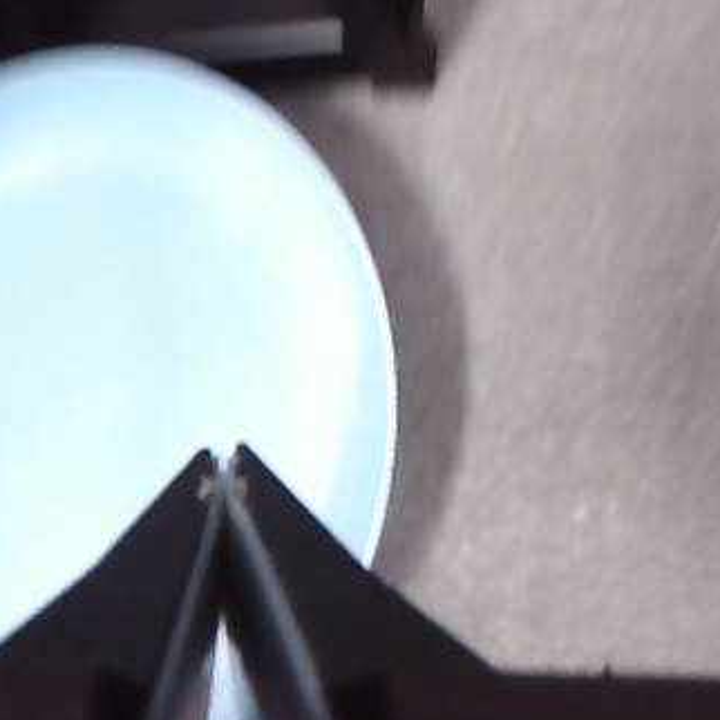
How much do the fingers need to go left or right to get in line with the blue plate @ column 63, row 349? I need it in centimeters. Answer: 4.7 centimeters to the left
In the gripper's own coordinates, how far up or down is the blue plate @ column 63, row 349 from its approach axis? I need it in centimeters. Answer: 5.3 centimeters down
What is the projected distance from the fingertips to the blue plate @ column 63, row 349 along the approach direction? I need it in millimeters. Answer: roughly 152 millimeters
